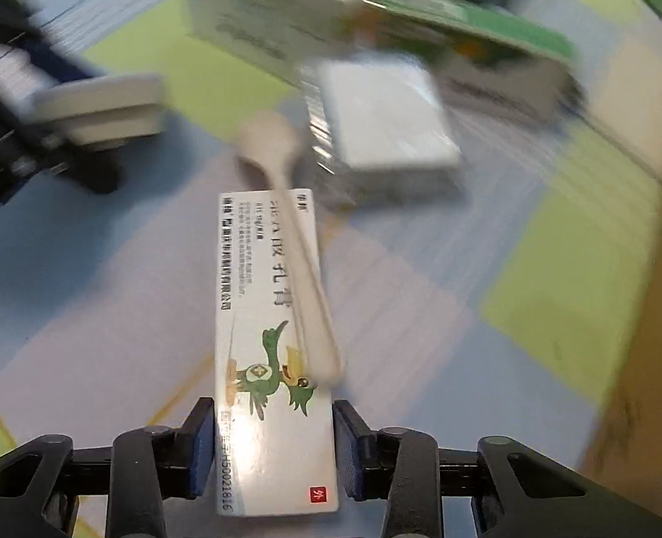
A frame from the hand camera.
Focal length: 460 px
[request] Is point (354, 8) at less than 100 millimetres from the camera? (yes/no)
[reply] No
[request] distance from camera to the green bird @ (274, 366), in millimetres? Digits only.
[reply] 141
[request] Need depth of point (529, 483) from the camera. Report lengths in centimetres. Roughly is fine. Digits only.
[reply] 7
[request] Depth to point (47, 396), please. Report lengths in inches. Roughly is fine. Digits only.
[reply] 7
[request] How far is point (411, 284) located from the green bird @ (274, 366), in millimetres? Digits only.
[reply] 84
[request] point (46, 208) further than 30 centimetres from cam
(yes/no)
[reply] No
